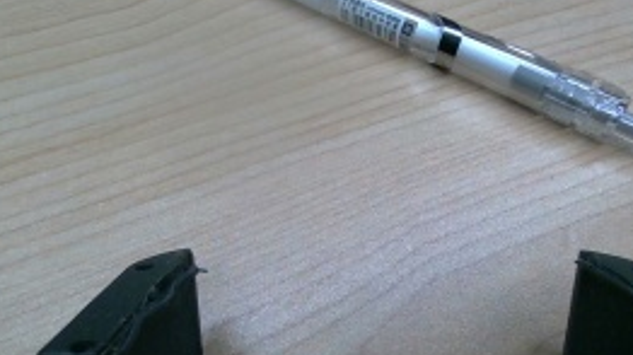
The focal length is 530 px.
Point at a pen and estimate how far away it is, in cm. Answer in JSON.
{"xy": [581, 102], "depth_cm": 12.4}
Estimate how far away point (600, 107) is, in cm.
12.3
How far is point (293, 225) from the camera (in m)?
0.12
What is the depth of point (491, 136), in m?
0.13
